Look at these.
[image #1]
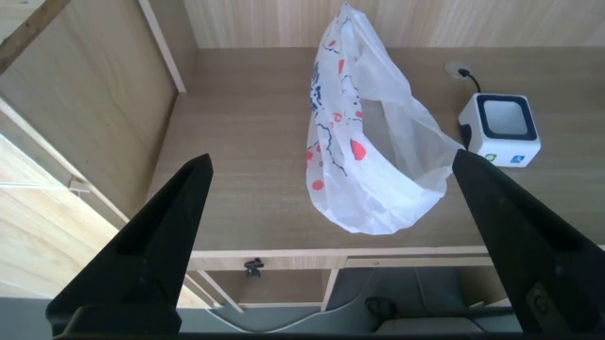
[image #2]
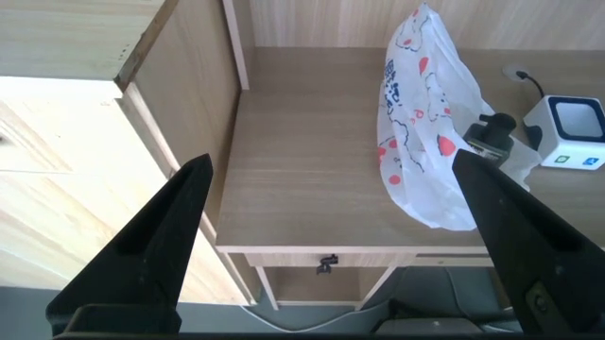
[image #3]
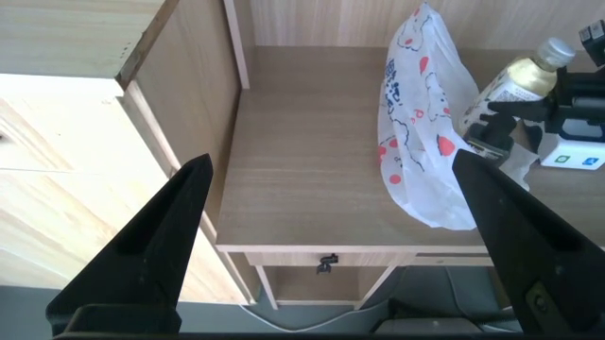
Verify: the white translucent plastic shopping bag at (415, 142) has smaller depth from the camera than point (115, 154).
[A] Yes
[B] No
B
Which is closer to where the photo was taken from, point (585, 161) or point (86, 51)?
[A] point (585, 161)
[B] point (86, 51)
B
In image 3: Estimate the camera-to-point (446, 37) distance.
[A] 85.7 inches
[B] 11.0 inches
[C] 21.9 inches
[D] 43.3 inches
C
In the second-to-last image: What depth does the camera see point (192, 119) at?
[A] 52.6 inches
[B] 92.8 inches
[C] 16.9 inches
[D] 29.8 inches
C
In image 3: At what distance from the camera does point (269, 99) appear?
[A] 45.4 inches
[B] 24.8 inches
B
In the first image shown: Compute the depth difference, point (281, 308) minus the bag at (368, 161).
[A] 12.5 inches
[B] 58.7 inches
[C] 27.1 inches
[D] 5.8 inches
C
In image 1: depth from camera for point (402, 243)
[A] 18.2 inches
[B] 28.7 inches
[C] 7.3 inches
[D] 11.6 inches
A
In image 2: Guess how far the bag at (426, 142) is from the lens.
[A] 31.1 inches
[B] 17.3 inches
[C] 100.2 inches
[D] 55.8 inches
B
